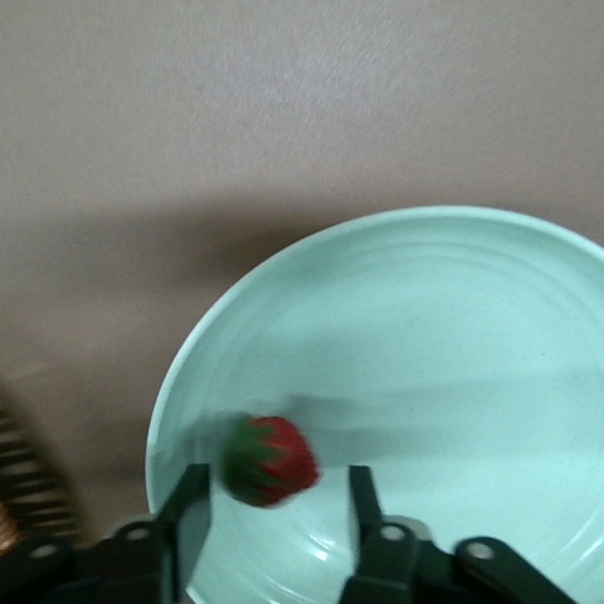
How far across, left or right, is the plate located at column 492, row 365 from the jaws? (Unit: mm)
79 millimeters to the right
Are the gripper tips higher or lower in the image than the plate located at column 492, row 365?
lower
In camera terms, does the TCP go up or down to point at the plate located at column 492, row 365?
up
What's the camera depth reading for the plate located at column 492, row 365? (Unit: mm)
roughly 182 millimeters
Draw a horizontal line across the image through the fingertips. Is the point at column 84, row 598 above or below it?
below
